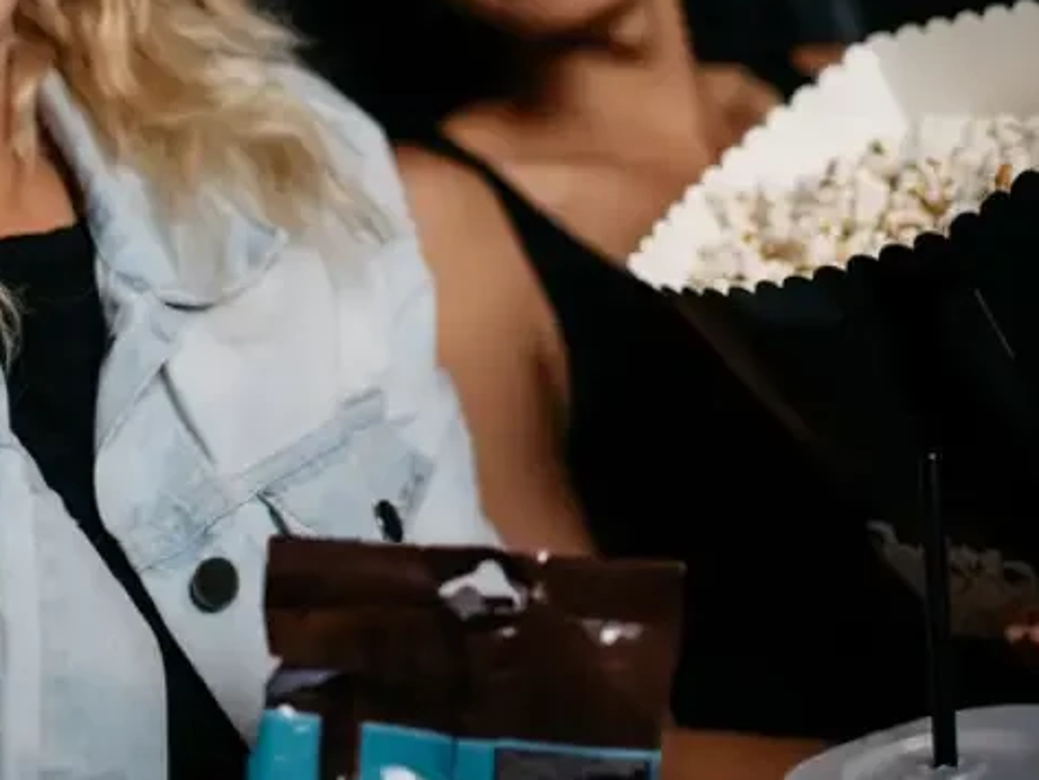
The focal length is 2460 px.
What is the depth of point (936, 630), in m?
1.148
